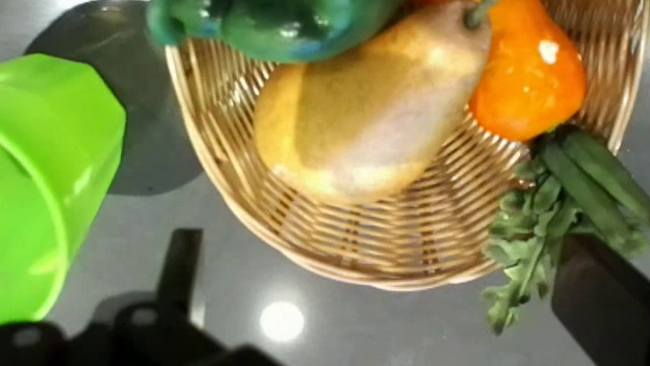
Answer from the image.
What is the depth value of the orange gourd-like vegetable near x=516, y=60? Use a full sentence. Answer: The distance from the camera to the orange gourd-like vegetable near x=516, y=60 is 23.2 centimetres.
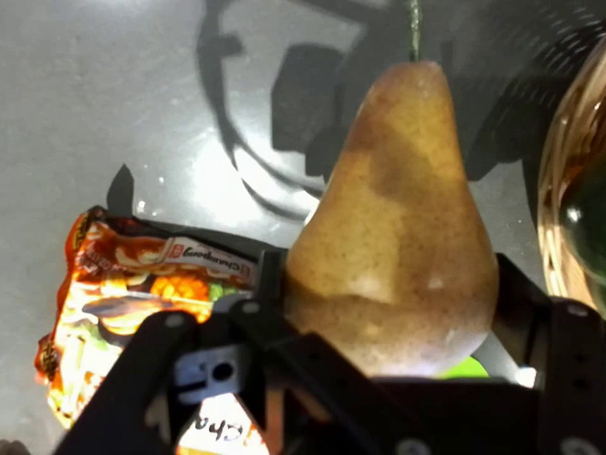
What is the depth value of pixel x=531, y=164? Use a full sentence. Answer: The distance from the camera to pixel x=531, y=164 is 23.6 centimetres.
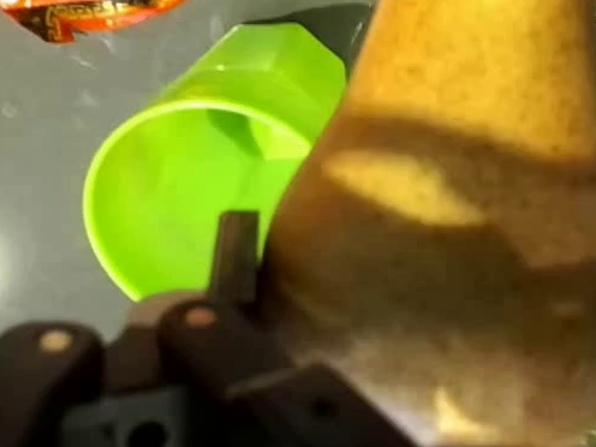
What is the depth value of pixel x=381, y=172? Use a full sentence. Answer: The distance from the camera to pixel x=381, y=172 is 13.4 centimetres.
